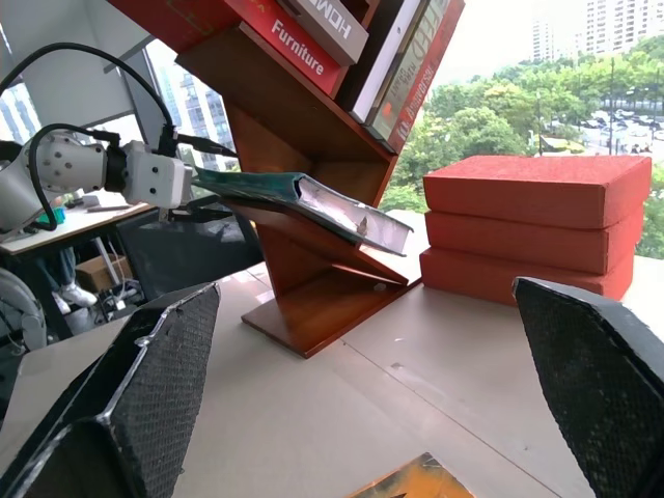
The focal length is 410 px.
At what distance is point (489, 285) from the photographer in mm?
480

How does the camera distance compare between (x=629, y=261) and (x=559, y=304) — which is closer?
(x=559, y=304)

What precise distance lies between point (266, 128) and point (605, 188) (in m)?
0.420

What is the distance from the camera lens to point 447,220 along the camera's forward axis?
1.686 ft

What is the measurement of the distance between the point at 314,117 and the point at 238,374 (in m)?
0.316

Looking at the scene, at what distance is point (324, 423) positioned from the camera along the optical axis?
1.213 feet

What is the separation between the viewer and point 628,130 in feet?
2.918

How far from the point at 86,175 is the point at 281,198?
0.651ft

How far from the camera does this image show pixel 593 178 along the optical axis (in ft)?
1.254

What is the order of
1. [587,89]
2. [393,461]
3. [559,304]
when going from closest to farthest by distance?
[559,304]
[393,461]
[587,89]

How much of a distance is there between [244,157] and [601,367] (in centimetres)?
54.8

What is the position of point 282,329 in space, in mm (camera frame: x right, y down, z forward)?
(-58, 103, 529)

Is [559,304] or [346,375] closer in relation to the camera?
[559,304]

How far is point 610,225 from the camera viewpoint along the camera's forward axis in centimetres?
38.0

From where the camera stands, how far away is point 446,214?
0.520m

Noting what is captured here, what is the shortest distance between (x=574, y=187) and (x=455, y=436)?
0.255 meters

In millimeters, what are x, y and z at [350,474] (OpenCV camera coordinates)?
(18, 174, 313)

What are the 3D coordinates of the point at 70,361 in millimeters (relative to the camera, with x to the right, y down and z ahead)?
(-392, 170, 611)

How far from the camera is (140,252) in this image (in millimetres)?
1054

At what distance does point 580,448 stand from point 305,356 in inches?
16.22

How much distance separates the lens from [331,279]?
24.92 inches

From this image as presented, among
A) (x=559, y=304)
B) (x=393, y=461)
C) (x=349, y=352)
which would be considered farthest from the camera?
(x=349, y=352)
